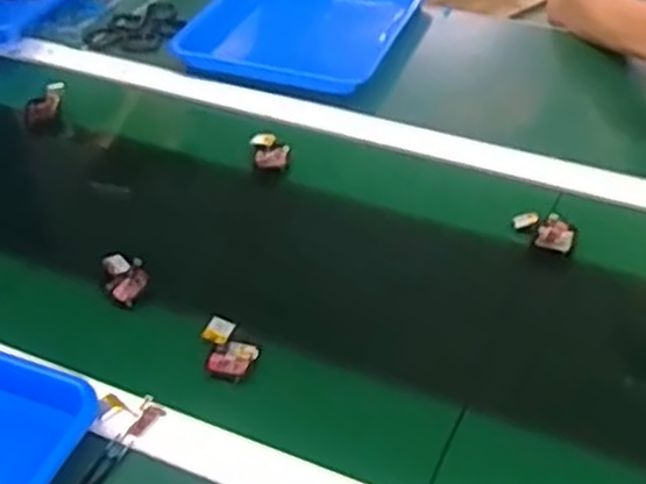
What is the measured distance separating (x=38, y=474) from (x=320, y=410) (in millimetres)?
202

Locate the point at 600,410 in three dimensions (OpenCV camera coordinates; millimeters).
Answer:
(389, 239, 1174)

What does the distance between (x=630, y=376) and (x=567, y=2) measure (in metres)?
0.51

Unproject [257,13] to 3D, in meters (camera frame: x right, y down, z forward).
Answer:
(-0.090, -0.305, 1.175)

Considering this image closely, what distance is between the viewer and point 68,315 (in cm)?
69.5

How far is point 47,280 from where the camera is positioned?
2.354 feet

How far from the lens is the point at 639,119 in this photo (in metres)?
0.96

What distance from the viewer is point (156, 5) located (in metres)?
1.10

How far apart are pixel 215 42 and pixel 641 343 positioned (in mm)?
697

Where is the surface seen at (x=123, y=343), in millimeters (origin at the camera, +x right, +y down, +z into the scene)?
(-162, 84, 672)

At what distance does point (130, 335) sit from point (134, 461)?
0.13m

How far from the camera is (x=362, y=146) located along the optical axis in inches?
34.36

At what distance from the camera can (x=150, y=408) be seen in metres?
0.61

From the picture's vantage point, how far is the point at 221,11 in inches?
42.52

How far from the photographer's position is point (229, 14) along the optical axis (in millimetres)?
1095

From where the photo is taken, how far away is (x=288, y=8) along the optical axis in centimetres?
119.9

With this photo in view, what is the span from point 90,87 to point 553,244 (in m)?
0.70

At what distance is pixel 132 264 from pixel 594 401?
0.74m
